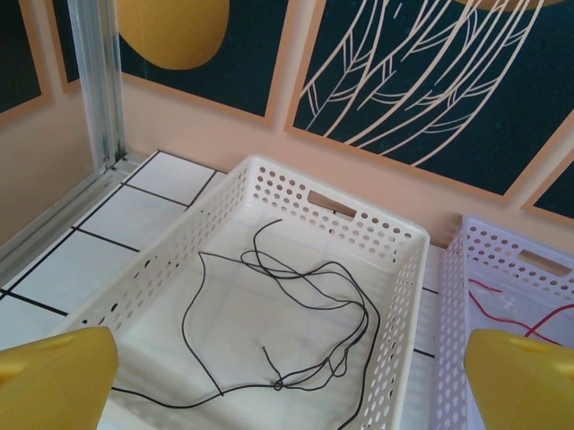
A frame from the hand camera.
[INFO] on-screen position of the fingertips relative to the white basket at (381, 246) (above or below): below
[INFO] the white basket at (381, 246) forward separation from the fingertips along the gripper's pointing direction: 33.5 cm
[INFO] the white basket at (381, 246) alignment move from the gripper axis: right: 12.4 cm, down: 17.2 cm
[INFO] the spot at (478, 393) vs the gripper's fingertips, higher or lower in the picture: lower
